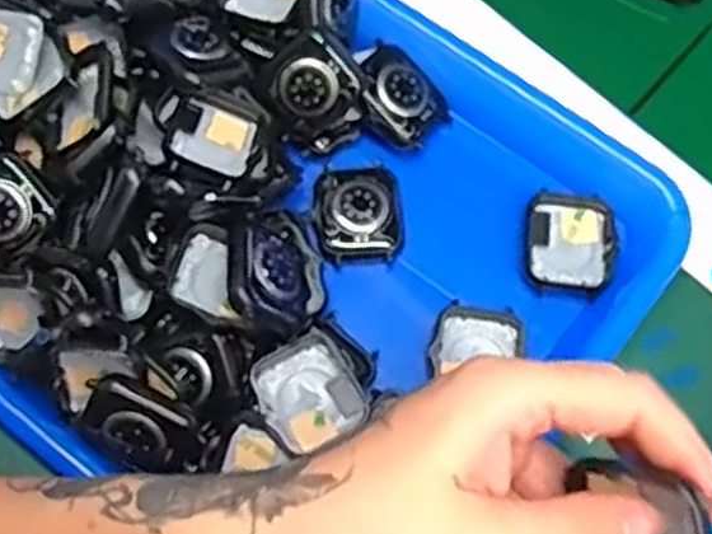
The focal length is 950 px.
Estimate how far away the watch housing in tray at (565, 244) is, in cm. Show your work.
Edges: (571, 195), (571, 291)
Actual size ≈ 4.2 cm
Apparent size = 291 − 195 = 96 px
Distance from the camera = focal length × actual size / apparent size = 950 × 4.2 / 96 = 41.6 cm
